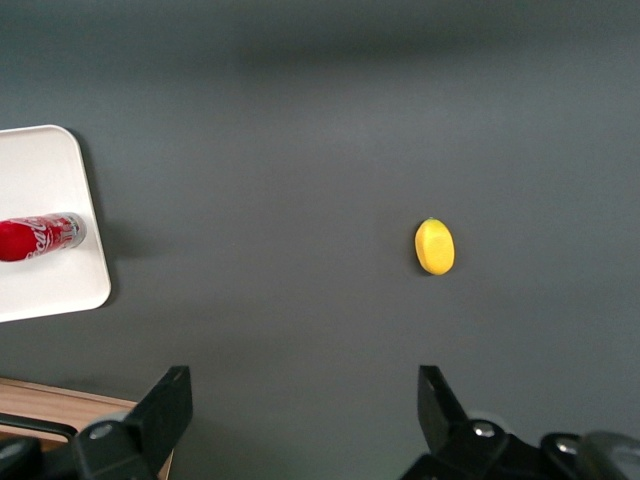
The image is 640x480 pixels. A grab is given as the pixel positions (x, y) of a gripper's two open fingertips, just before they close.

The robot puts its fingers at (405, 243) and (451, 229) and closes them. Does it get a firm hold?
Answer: Yes

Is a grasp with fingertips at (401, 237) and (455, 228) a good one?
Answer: Yes

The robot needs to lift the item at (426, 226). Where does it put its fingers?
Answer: [[404, 255], [456, 238]]

